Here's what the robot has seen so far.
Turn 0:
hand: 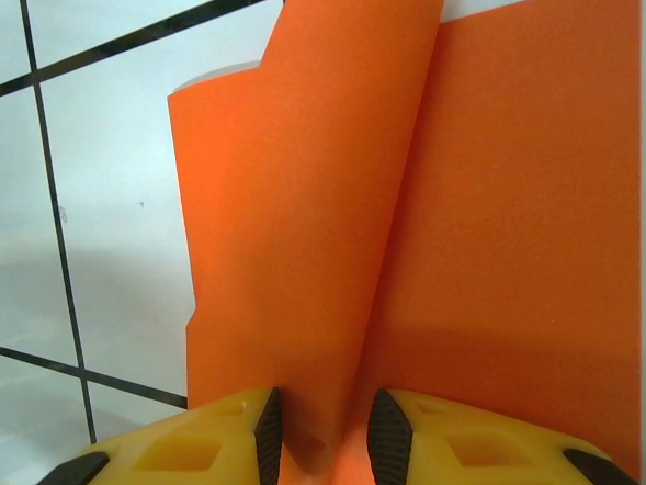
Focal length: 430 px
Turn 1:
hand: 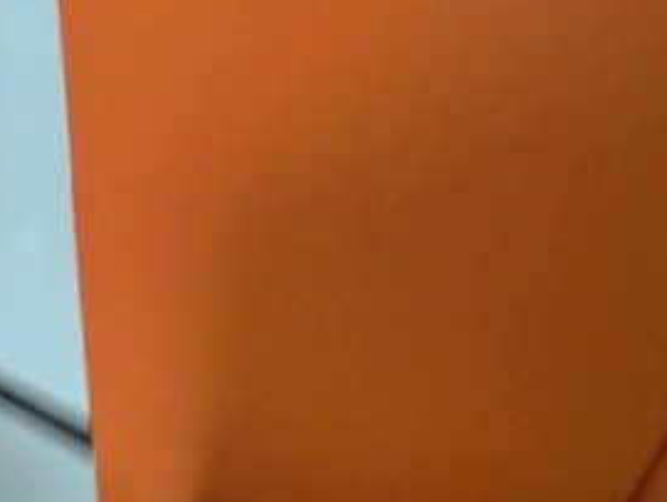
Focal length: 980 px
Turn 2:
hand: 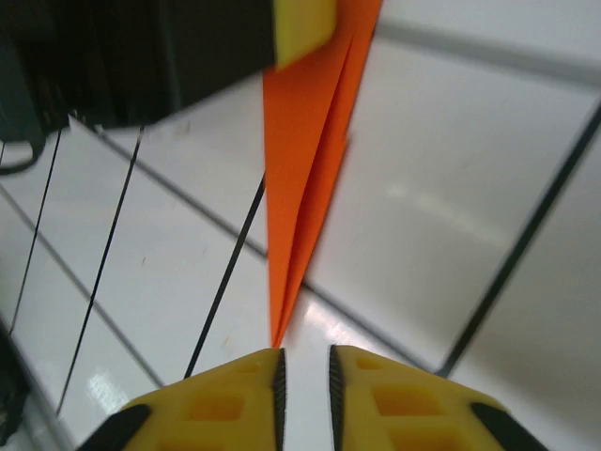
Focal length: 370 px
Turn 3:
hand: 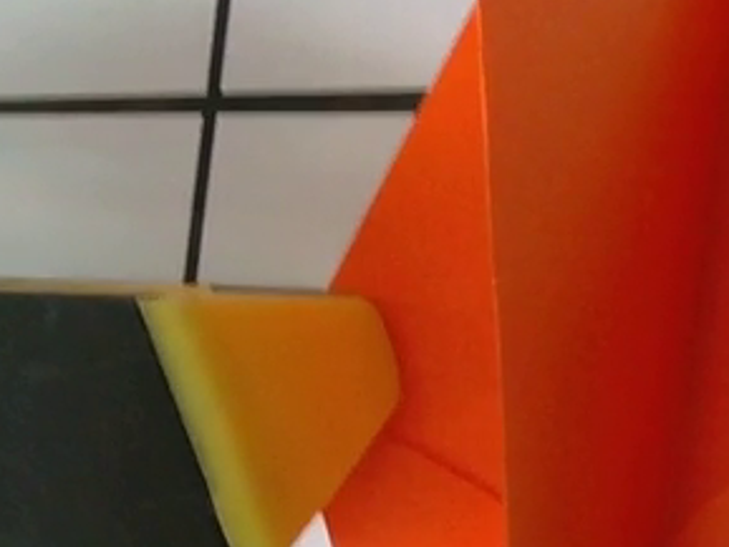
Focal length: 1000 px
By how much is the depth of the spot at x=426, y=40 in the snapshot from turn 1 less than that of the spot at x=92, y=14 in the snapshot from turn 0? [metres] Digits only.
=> 0.048
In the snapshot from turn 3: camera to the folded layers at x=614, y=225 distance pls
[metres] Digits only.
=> 0.111
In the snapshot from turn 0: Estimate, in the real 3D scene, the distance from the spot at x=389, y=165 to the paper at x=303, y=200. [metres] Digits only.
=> 0.017
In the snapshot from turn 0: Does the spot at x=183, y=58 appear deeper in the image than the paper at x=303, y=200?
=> Yes
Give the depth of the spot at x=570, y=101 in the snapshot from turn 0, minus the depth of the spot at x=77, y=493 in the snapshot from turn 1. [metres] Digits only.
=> -0.045
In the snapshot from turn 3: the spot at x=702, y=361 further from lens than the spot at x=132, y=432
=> Yes
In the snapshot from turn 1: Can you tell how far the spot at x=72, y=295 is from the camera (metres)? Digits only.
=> 0.103
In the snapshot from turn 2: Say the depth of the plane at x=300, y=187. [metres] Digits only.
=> 0.152
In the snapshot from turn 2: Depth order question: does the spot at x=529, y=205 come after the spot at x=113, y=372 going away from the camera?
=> No
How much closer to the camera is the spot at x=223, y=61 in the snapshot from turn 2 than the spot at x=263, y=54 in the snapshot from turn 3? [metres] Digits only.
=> 0.080
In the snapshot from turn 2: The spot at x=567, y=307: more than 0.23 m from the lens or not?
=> No
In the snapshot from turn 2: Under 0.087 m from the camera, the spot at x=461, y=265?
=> No
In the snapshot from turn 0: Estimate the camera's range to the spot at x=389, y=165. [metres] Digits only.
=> 0.075
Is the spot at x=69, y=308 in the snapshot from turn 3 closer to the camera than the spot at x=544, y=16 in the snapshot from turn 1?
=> No
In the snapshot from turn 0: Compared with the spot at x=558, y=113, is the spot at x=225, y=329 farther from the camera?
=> Yes
